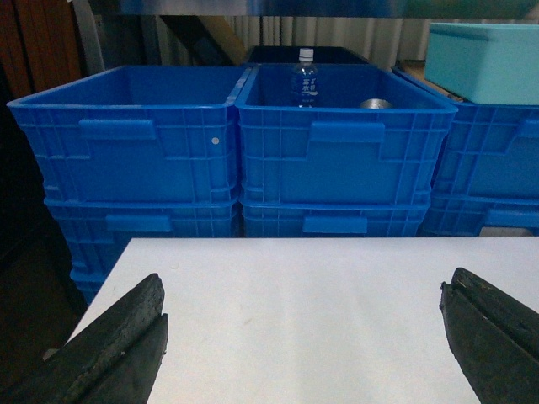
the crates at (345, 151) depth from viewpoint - 504 mm
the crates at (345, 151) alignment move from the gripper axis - right by 95 mm and down by 112 mm
